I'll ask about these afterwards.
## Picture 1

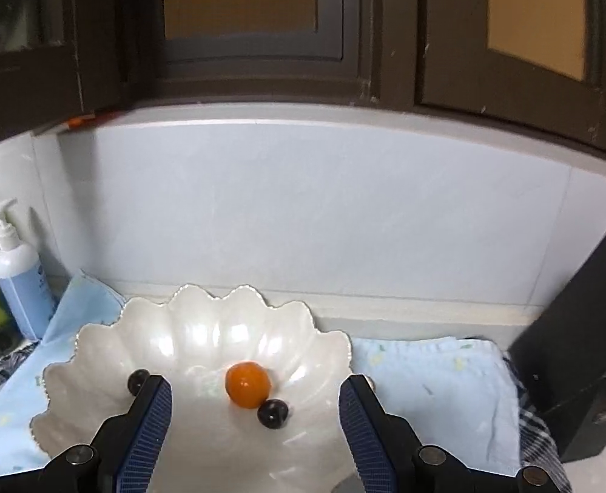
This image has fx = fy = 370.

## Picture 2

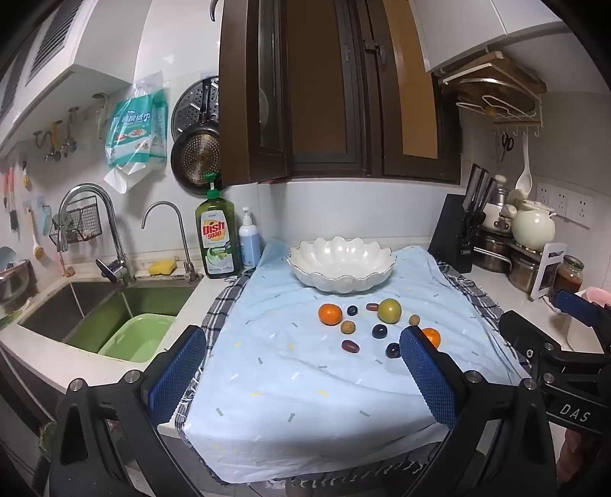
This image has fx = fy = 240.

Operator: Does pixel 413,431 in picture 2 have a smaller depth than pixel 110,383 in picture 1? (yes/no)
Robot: Yes.
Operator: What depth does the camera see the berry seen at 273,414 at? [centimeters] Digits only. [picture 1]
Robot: 30.4
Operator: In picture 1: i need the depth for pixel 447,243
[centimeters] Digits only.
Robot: 38.2
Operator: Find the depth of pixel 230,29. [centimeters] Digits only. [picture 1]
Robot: 42.0
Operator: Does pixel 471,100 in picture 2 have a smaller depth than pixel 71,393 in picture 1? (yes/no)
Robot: No.
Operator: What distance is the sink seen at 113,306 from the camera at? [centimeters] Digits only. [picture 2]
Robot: 60.4
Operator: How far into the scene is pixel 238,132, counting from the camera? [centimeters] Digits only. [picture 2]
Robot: 37.1
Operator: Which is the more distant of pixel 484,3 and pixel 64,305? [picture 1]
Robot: pixel 64,305
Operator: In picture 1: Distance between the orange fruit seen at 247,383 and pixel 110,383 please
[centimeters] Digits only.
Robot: 14.3
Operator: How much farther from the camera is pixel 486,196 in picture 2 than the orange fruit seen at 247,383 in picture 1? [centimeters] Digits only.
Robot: 18.1
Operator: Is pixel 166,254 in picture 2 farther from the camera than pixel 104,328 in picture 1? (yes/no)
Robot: Yes.
